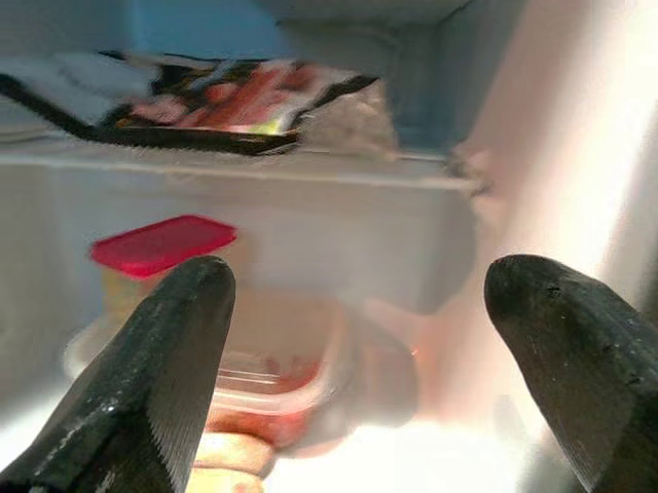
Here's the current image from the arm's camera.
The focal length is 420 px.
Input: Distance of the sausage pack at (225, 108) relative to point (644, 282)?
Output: ~18.6 centimeters
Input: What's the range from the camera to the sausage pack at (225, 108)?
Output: Roughly 20.9 centimeters from the viewpoint.
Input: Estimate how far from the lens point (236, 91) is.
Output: The camera is 22.0 centimeters from point (236, 91).
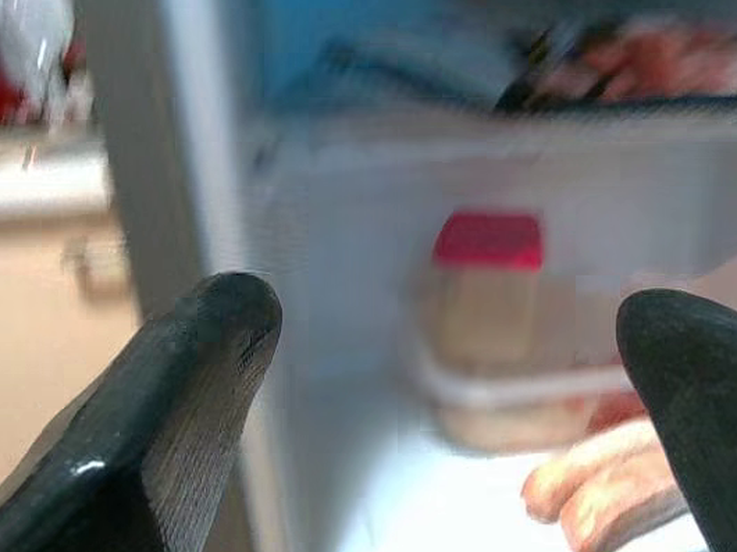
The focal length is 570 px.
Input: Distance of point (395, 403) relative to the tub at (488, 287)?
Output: ~12.4 centimeters
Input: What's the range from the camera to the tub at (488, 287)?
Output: Roughly 32.1 centimeters from the viewpoint.
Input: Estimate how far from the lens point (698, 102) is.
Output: The camera is 25.3 centimeters from point (698, 102).
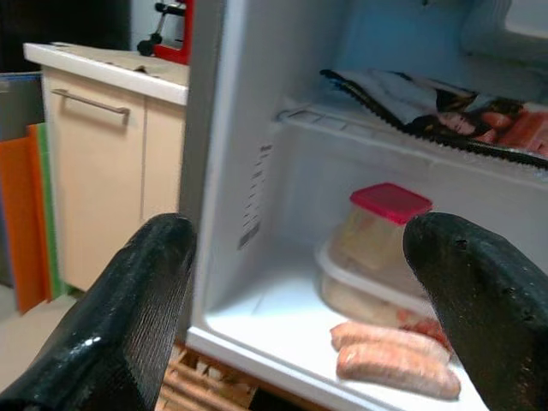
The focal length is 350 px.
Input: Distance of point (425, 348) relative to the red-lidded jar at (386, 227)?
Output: ~11.5 centimeters
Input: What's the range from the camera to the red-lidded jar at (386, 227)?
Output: Roughly 33.4 centimeters from the viewpoint.
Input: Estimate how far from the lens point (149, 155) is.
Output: The camera is 80.2 centimeters from point (149, 155).
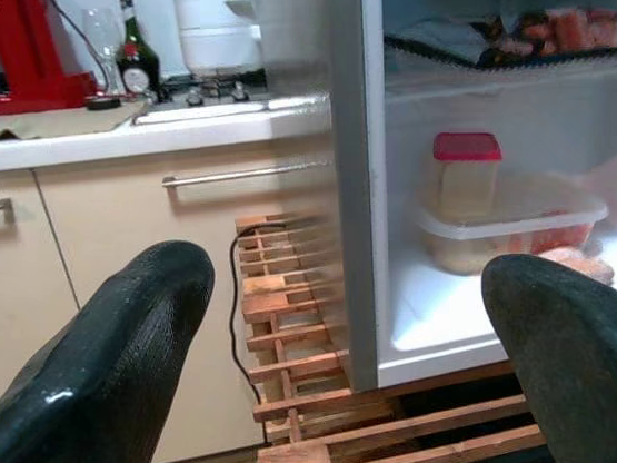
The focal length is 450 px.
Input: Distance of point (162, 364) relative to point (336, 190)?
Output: ~24.2 centimeters
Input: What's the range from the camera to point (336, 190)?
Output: Roughly 30.9 centimeters from the viewpoint.
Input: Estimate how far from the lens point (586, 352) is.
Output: The camera is 6.9 centimeters from point (586, 352).
